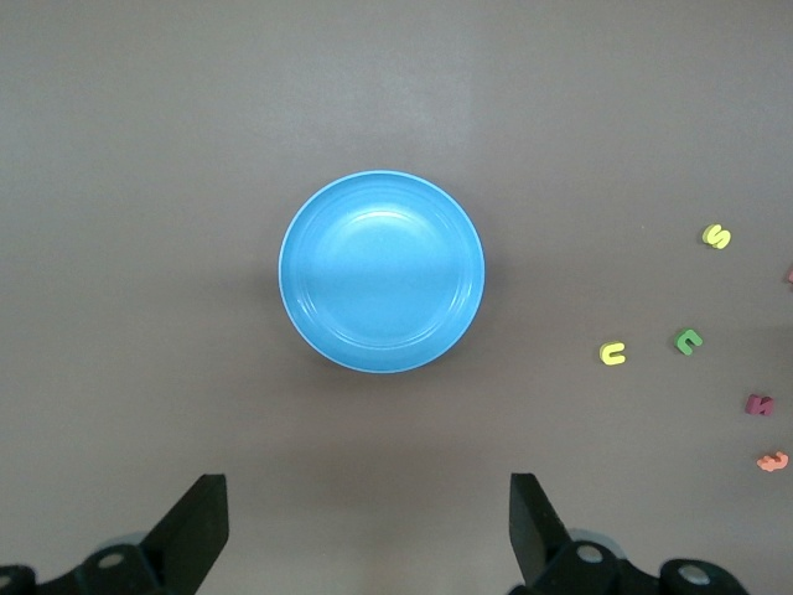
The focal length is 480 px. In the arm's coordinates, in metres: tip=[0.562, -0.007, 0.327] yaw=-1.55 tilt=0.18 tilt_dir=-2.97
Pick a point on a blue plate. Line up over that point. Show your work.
Blue plate: pixel (381, 265)
Where the gripper would land: (379, 279)
Error right in the image ≈ 0.001 m
Error up in the image ≈ 0.013 m
Image right, in the arm's axes = (cos(yaw), sin(yaw)) = (cos(-1.55), sin(-1.55)) = (0.021, -1.000)
Image up, in the arm's axes = (-sin(yaw), cos(yaw)) = (1.000, 0.021)
Move = error right × image right + error up × image up = 0.001 × (0.021, -1.000) + 0.013 × (1.000, 0.021) = (0.013, -0.001) m
Goal = tip + move = (0.562, -0.007) + (0.013, -0.001) = (0.575, -0.008) m
Distance to move = √(0.013² + (-0.001)²) = 0.013 m
Already lined up (within 0.02 m)? 0.013 < 0.02, so yes
